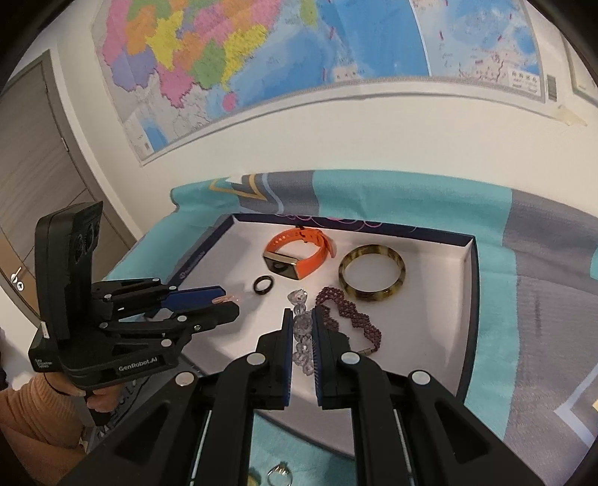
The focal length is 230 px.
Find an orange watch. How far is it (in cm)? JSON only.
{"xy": [285, 265], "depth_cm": 21.8}
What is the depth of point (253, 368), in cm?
7.0
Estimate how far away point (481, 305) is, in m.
0.143
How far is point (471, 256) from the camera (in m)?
0.157
